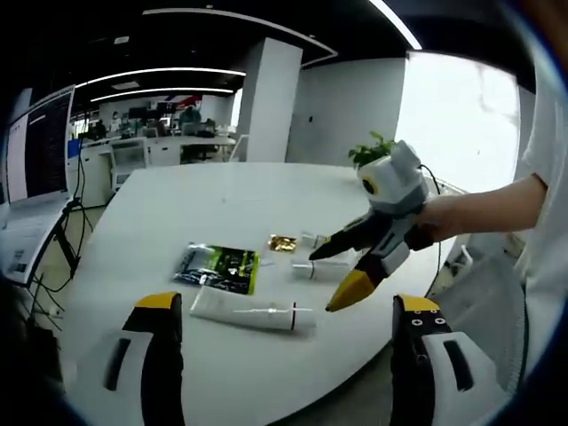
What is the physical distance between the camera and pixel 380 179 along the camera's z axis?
187mm

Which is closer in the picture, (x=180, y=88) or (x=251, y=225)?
(x=251, y=225)

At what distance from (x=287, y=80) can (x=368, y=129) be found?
1.531 metres

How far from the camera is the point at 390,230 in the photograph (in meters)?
0.184

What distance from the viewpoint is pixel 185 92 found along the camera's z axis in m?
4.407

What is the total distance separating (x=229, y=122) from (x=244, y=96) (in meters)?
3.109

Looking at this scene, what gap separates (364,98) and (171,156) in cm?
290.1

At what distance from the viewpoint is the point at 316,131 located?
3.334 metres

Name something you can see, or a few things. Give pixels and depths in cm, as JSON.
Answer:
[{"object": "white table", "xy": [177, 200], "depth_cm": 55.7}, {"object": "green-and-black sachet", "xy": [219, 267], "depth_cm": 32.8}]

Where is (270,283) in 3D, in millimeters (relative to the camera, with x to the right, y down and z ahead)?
(-32, 128, 321)

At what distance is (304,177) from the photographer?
106.5 centimetres

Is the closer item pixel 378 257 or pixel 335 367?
pixel 378 257

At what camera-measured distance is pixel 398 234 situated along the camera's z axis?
0.170m

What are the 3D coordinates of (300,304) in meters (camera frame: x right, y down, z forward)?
(0.021, 0.154, 0.287)

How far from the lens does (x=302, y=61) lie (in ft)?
10.320

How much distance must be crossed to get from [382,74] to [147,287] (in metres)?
3.332

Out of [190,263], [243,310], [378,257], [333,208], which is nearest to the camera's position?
[378,257]

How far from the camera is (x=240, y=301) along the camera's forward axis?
25.8 cm
